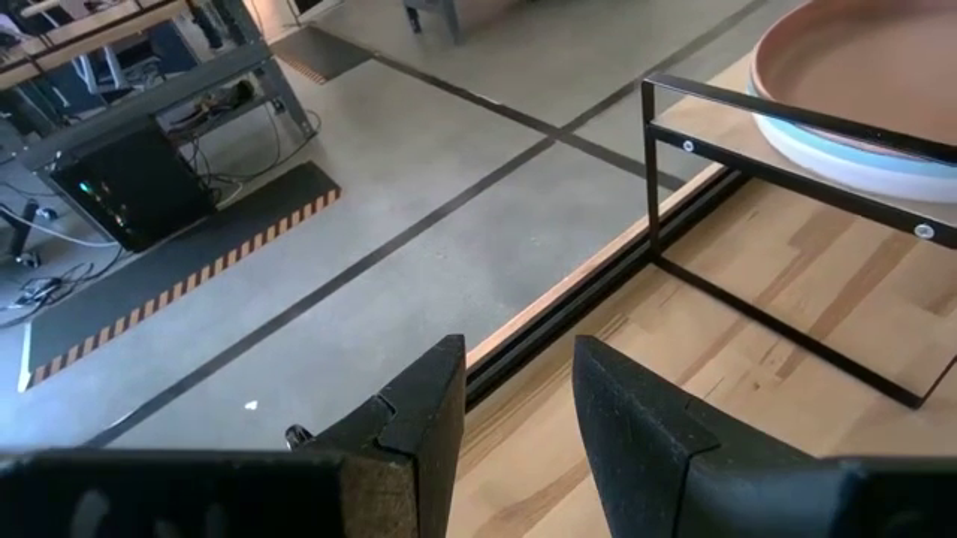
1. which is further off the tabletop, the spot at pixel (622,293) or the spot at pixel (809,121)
spot at pixel (809,121)
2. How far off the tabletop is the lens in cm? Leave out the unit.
33.7
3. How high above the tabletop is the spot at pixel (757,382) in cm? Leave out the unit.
0.0
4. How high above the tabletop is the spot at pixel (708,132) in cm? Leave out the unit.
14.8
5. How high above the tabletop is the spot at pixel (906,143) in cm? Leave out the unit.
18.1
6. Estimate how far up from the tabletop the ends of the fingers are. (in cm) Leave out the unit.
24.5
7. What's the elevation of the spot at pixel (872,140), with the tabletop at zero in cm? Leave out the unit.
18.0
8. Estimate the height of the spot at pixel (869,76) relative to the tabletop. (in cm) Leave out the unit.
15.1
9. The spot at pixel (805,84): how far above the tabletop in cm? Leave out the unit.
15.5
